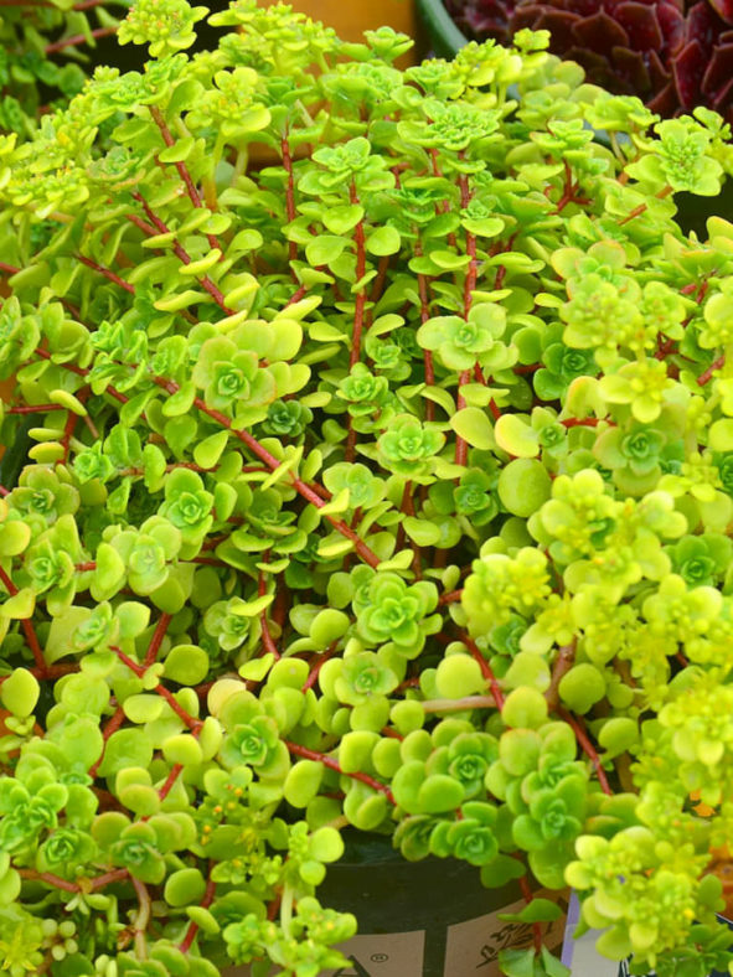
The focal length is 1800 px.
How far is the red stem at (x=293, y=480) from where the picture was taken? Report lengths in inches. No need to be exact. Close to 15 inches.
